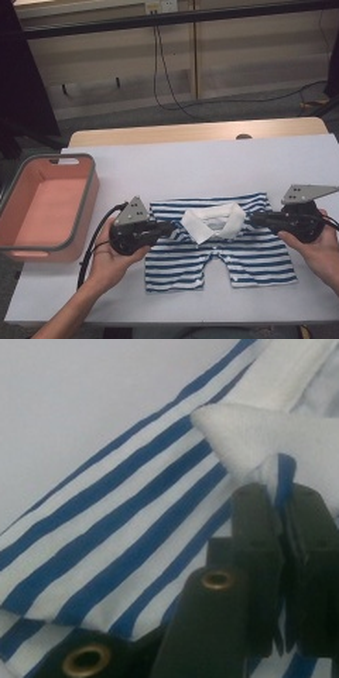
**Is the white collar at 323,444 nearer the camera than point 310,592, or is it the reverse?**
point 310,592

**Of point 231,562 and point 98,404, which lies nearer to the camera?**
point 231,562

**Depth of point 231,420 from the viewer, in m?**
0.140

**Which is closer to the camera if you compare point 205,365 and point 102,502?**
point 102,502

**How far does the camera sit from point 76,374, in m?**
0.280

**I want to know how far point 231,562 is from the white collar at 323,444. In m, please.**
0.089

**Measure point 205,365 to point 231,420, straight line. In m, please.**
0.150

